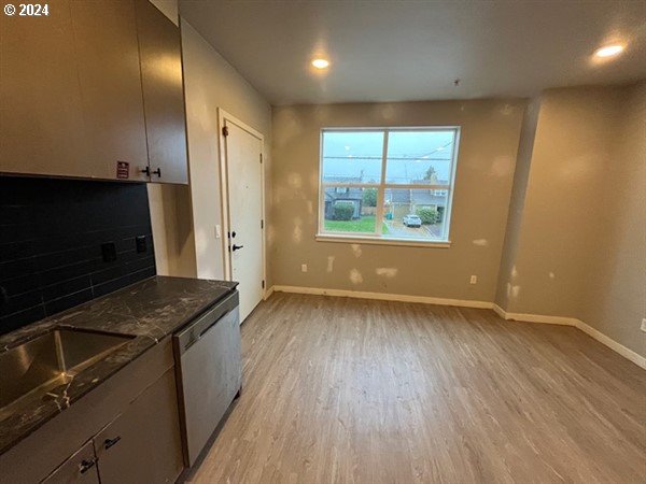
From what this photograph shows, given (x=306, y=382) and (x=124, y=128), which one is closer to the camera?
(x=124, y=128)

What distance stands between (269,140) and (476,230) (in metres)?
2.92

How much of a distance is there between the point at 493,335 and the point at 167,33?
3.74m

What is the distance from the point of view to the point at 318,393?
6.65 feet

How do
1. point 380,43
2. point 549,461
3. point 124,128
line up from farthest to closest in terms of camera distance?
point 380,43, point 549,461, point 124,128

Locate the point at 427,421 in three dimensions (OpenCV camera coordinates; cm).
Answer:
(70, 120, 180)

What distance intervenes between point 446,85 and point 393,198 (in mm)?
1388

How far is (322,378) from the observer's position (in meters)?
2.19

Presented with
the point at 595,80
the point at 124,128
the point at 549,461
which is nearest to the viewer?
the point at 124,128

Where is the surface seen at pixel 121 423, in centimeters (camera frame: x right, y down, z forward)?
(-72, 65, 96)

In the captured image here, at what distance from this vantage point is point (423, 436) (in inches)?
66.4

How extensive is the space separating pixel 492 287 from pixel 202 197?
3.60 meters

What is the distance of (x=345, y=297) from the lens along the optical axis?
3885 mm

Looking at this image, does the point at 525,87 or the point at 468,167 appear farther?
the point at 468,167

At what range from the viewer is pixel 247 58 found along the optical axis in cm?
233

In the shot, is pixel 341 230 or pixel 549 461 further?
pixel 341 230

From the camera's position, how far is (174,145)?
157 cm

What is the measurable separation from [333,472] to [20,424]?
1.37 metres

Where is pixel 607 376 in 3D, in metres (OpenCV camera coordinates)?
(2.39, 1.13, 2.26)

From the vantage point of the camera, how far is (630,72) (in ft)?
7.82

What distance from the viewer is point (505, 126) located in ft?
10.4

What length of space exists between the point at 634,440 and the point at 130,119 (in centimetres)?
338

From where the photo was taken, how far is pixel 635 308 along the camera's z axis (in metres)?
2.52
